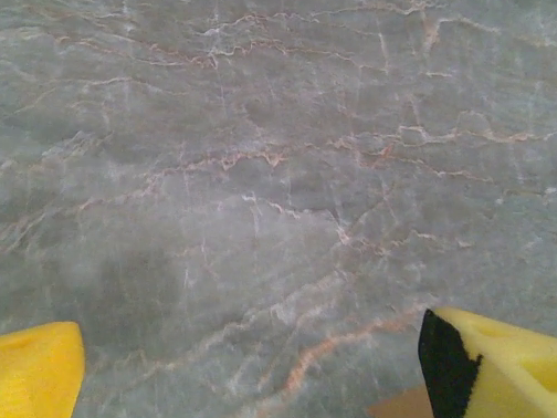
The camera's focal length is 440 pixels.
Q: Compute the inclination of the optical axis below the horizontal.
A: 60°
